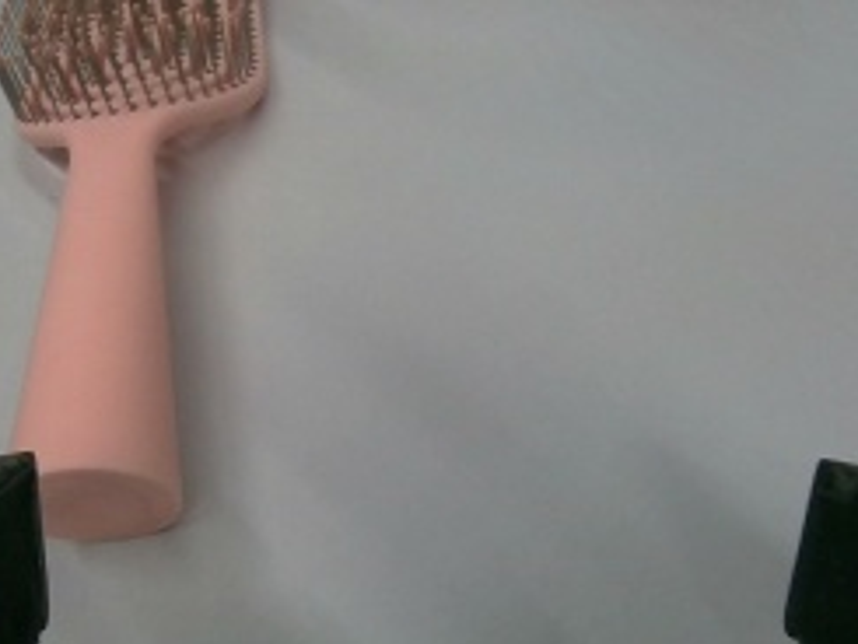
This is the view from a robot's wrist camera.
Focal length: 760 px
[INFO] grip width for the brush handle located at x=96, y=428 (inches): 0.9
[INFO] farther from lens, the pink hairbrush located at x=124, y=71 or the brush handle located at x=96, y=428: pink hairbrush
